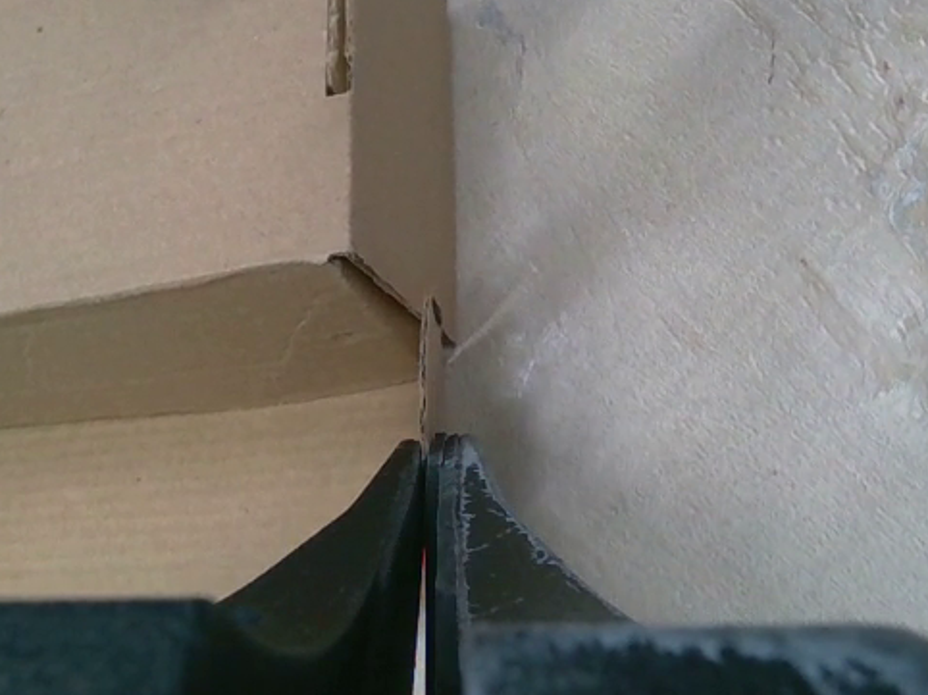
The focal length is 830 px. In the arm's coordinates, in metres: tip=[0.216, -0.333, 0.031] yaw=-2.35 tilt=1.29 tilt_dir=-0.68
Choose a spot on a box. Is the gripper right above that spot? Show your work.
Box: pixel (54, 181)
Where the gripper would land: (471, 470)
Offset right in the picture ≈ -0.063 m
Offset up in the picture ≈ 0.044 m
Picture right, in the arm's axes = (cos(yaw), sin(yaw)) = (cos(-2.35), sin(-2.35)) = (-0.703, -0.711)
Picture up, in the arm's axes = (-sin(yaw), cos(yaw)) = (0.711, -0.703)
Move = offset right × picture right + offset up × picture up = -0.063 × (-0.703, -0.711) + 0.044 × (0.711, -0.703) = (0.076, 0.014) m
New position = tip + move = (0.216, -0.333) + (0.076, 0.014) = (0.292, -0.319) m
Distance to move = √(0.076² + 0.014²) = 0.077 m
Lined up (within 0.02 m)? 0.077 ≥ 0.02, so no
